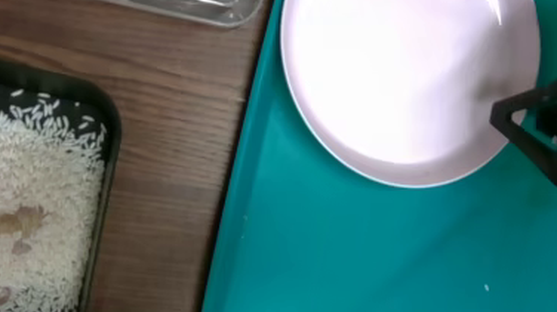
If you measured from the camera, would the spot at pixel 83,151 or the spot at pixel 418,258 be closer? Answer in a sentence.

Looking at the spot at pixel 83,151 and the spot at pixel 418,258, what sits nearer the lens is the spot at pixel 83,151.

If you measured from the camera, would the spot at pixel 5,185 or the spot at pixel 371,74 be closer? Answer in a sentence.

Looking at the spot at pixel 5,185 and the spot at pixel 371,74, what sits nearer the lens is the spot at pixel 5,185.

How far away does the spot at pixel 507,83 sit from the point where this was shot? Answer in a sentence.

In camera coordinates, the spot at pixel 507,83 has a depth of 34.2 centimeters.

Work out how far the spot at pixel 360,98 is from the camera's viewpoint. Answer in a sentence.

Relative to the camera, the spot at pixel 360,98 sits at a depth of 32.3 centimeters.

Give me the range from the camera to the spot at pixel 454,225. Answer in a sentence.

Looking through the camera, the spot at pixel 454,225 is about 34.6 centimeters away.

